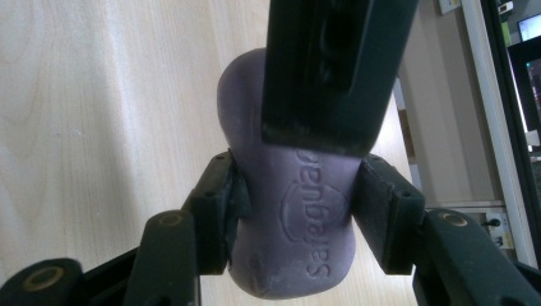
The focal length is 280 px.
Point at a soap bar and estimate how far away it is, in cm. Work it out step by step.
Pixel: (300, 217)
Endpoints: (245, 175), (358, 167)
Size in pixels = sqrt((358 - 245)^2 + (175 - 167)^2) = 113 px
Actual size: about 3.4 cm
Depth = focal length * actual size / size in pixels = 280 * 3.4 / 113 = 8.4 cm
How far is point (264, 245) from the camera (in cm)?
8.4
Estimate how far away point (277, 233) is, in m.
0.082
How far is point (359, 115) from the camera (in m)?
0.045
